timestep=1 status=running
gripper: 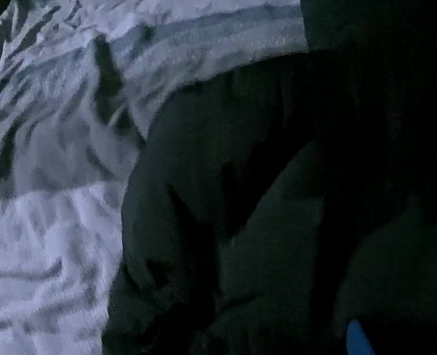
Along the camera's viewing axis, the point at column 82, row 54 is 0.45 m out.
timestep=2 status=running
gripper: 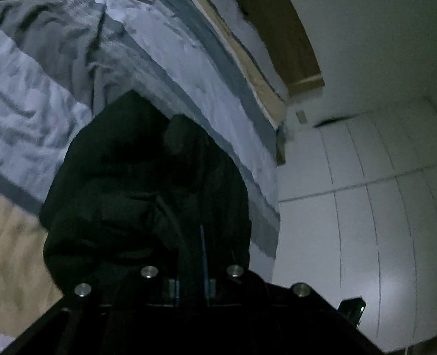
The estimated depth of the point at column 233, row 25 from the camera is 1.13 m.
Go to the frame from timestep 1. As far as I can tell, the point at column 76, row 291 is 0.25 m from the camera.
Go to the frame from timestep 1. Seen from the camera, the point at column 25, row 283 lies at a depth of 0.26 m.
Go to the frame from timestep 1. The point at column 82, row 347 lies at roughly 0.22 m from the camera.
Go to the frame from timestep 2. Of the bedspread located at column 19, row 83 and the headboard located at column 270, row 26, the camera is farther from the headboard.
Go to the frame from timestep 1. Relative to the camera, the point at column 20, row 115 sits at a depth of 0.41 m.
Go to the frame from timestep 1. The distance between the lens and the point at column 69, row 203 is 0.30 m.
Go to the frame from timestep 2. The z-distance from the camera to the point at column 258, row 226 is 0.88 m.
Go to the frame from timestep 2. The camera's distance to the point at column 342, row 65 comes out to 1.51 m.
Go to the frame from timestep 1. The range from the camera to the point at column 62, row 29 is 0.54 m.
